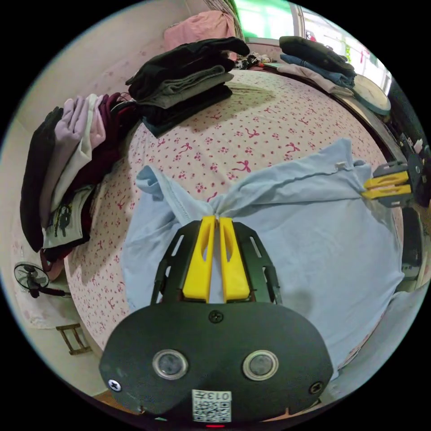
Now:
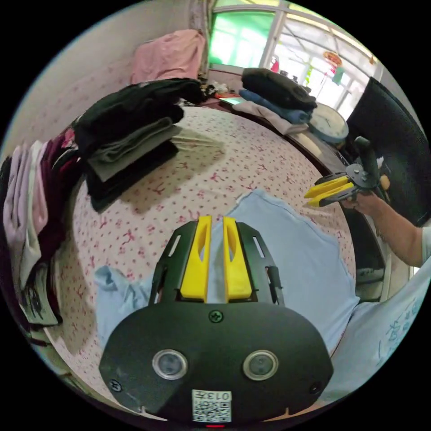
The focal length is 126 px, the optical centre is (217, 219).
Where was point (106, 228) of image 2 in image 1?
[164, 145]
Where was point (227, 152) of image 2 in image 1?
[277, 97]
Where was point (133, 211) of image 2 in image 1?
[192, 130]
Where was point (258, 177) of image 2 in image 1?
[308, 115]
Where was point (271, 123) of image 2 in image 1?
[315, 82]
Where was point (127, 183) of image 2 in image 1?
[186, 114]
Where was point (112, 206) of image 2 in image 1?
[171, 131]
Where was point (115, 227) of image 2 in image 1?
[173, 143]
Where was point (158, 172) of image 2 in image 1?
[214, 107]
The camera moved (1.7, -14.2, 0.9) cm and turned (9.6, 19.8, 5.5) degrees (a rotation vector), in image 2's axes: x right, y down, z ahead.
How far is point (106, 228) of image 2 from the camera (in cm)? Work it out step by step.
Match in image 1: (164, 145)
Lens distortion: too large to triangulate
Depth ≈ 22.1 cm
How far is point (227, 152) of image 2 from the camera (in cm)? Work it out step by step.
Match in image 1: (277, 97)
Lens distortion: too large to triangulate
Depth ≈ 35.1 cm
